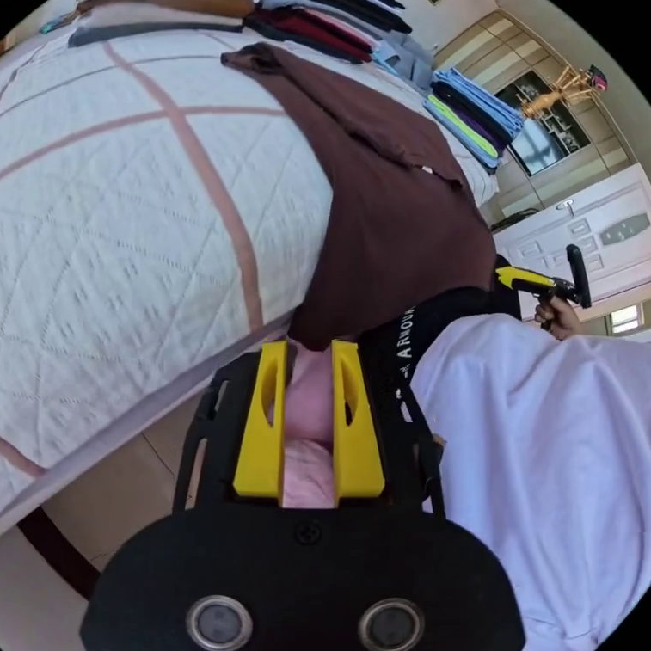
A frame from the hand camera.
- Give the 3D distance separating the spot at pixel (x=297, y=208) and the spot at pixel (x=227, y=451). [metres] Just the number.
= 0.210
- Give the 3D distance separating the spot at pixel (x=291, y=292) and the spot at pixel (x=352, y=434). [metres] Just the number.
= 0.188
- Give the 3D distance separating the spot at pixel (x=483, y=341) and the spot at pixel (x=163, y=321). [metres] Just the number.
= 0.298
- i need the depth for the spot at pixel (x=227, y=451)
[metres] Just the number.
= 0.064
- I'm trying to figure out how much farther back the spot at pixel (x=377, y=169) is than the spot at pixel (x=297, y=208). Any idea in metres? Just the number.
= 0.077
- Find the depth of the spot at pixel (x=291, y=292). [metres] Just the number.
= 0.244
